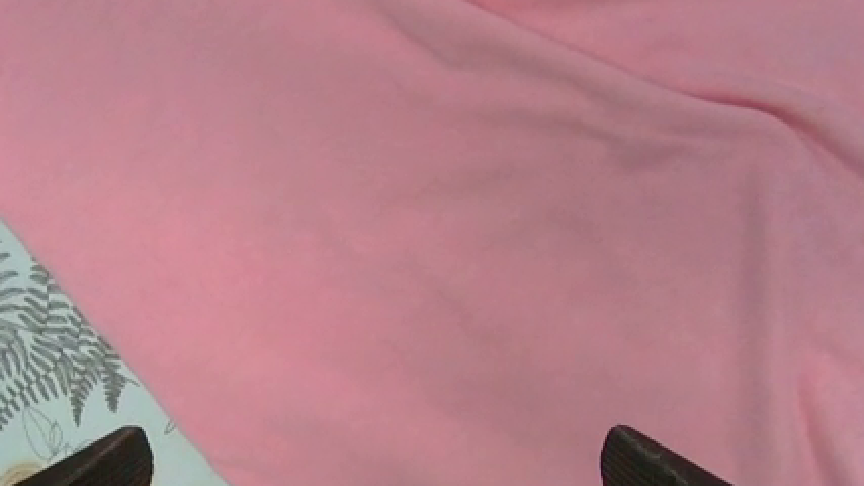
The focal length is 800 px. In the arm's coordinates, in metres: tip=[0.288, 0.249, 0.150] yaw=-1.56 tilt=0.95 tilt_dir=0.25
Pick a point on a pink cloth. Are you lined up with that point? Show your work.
Pink cloth: pixel (446, 163)
Spot straight below the gripper: (501, 413)
Offset right in the image ≈ -0.019 m
Offset up in the image ≈ 0.089 m
Image right, in the arm's axes = (cos(yaw), sin(yaw)) = (cos(-1.56), sin(-1.56)) = (0.011, -1.000)
Image up, in the arm's axes = (-sin(yaw), cos(yaw)) = (1.000, 0.011)
Move = offset right * image right + offset up * image up = -0.019 * (0.011, -1.000) + 0.089 * (1.000, 0.011) = (0.089, 0.020) m
Target = tip + move = (0.288, 0.249) + (0.089, 0.020) = (0.377, 0.269) m
Length of the move = sqrt(0.089^2 + 0.020^2) = 0.091 m
Lined up (within 0.02 m)? 0.091 >= 0.02, so no
